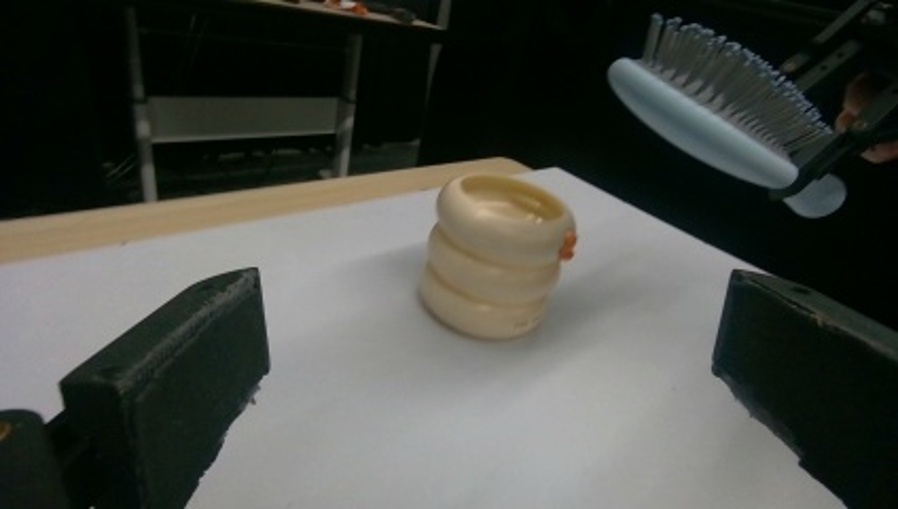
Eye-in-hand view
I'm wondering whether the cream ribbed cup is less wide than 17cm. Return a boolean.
true
